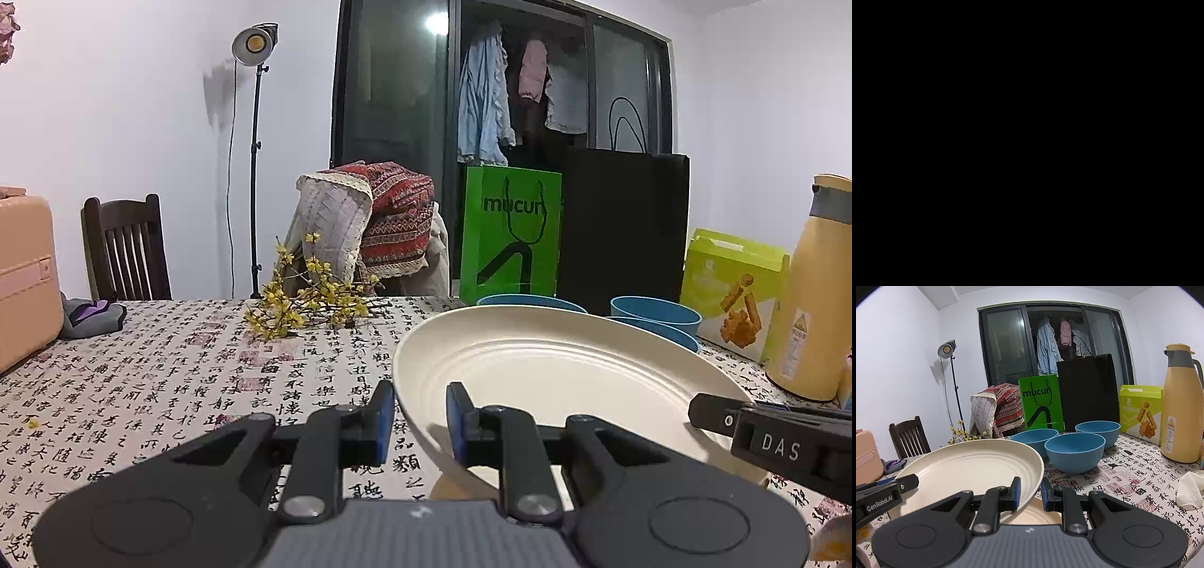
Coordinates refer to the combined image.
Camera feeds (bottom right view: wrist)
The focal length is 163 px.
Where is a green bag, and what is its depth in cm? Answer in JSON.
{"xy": [1040, 403], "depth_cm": 71.5}
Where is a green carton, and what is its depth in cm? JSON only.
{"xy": [1138, 414], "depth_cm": 49.3}
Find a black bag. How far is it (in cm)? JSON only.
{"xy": [1088, 392], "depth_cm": 64.4}
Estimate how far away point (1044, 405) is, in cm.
72.0
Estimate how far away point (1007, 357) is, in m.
2.05
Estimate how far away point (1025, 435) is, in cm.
57.2
